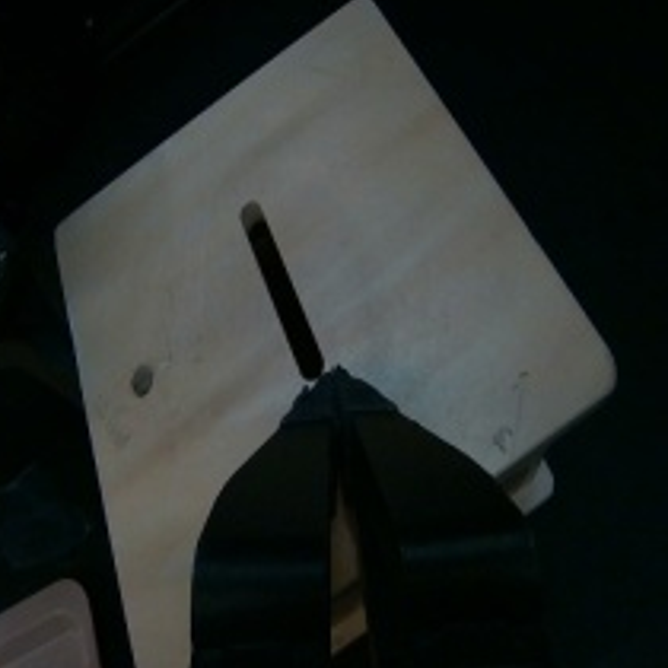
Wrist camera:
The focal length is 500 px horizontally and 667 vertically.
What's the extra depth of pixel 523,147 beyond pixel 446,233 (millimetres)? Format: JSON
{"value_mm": 132}
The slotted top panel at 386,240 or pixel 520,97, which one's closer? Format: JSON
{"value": "slotted top panel at 386,240"}
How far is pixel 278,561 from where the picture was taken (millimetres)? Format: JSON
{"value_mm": 73}
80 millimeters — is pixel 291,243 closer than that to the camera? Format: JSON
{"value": false}
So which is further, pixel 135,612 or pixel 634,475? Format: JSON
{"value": "pixel 634,475"}
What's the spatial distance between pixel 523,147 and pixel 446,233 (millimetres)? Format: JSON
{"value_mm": 161}
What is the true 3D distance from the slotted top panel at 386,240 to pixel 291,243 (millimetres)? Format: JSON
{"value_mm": 33}
